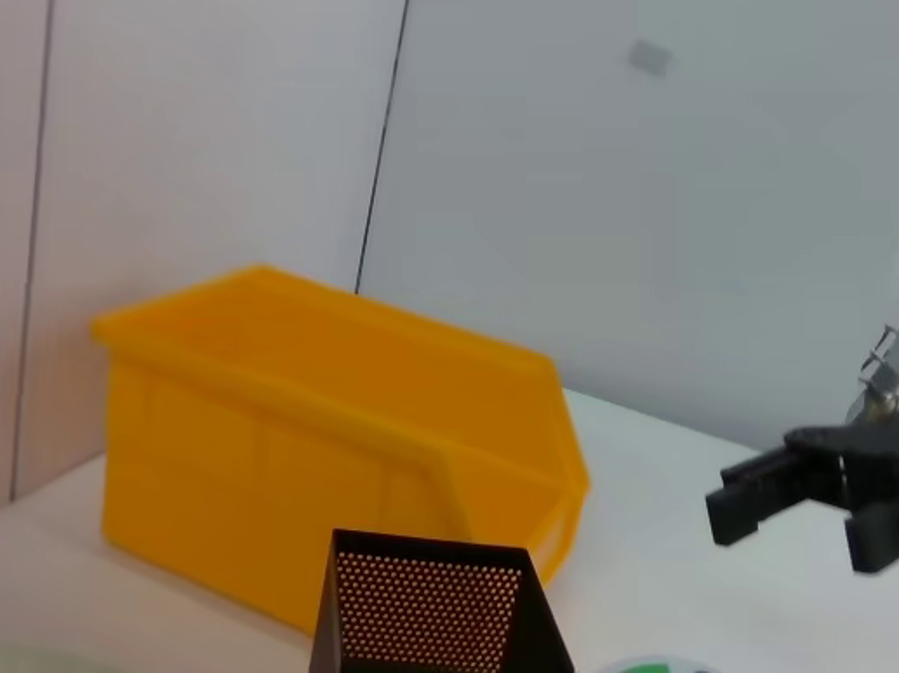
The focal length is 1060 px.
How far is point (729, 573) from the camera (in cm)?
60.2
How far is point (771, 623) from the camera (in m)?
0.564
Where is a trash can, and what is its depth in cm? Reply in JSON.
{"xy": [313, 447], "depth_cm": 45.1}
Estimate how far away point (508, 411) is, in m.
0.549
